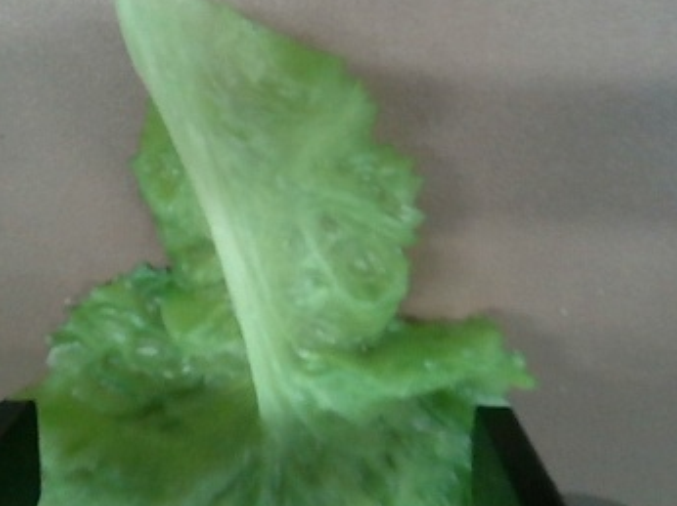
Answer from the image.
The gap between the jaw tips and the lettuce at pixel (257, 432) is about 13mm.
